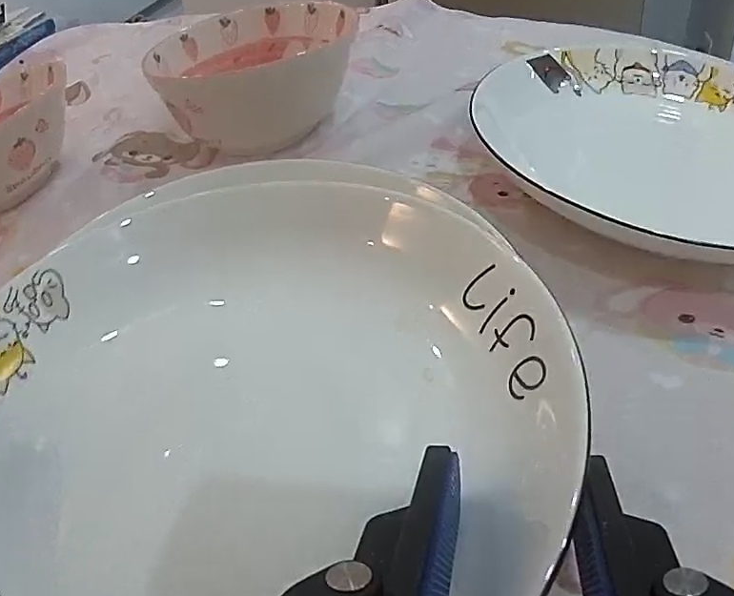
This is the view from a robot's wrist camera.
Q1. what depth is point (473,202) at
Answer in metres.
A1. 0.258 metres.

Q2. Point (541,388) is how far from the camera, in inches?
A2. 5.2 inches.

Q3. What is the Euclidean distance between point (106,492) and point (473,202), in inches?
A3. 7.5 inches.

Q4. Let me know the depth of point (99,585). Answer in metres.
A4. 0.145 metres.

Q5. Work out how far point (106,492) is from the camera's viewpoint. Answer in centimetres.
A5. 16.7 centimetres.

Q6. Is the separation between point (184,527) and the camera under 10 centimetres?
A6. No.

